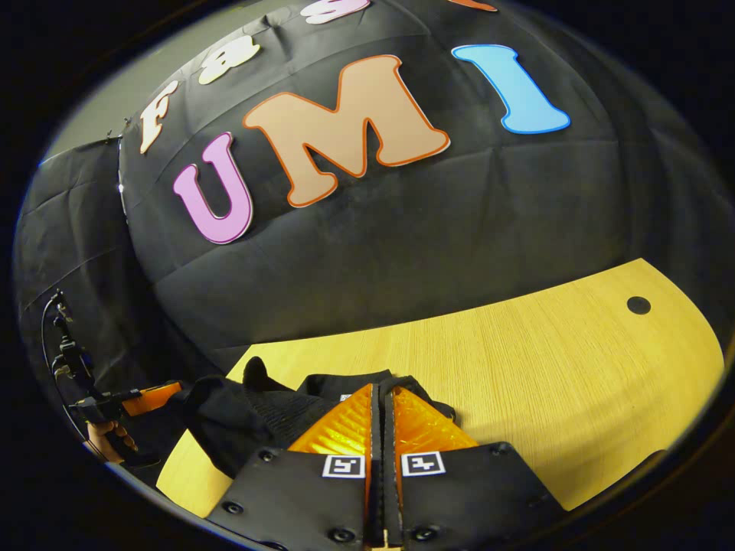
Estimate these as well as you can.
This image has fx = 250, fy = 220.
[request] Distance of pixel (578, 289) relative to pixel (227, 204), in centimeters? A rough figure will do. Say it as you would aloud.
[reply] eighty-six centimetres
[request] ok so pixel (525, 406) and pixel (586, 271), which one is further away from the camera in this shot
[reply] pixel (586, 271)
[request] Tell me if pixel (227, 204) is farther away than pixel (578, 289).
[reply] yes
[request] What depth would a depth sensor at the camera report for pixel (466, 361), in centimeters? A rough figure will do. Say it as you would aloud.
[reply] thirty-eight centimetres
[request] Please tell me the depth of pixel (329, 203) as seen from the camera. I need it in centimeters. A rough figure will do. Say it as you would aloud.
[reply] fifty-three centimetres
